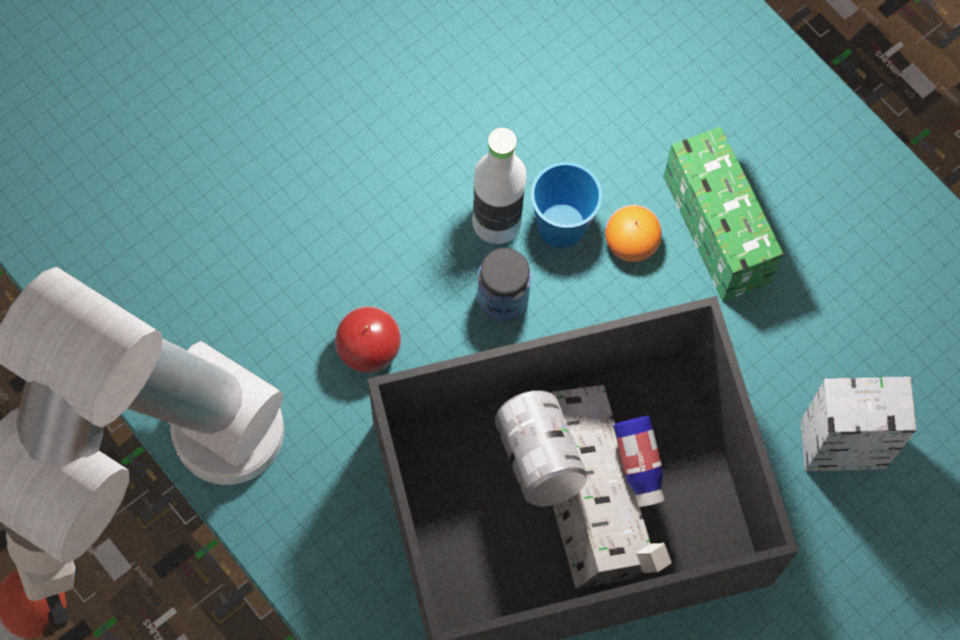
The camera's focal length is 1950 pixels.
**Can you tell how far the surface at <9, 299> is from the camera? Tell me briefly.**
3.3 m or so.

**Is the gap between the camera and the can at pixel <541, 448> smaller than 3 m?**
Yes

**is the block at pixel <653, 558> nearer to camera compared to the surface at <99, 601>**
Yes

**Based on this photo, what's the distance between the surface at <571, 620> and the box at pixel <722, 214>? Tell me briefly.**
That's roughly 0.5 m.

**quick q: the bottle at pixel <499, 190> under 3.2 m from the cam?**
Yes

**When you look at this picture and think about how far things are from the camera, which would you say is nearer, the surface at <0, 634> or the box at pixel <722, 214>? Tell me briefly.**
The box at pixel <722, 214> is closest.

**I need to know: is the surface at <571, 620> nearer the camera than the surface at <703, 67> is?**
Yes

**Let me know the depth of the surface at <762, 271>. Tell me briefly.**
Roughly 2.3 m.

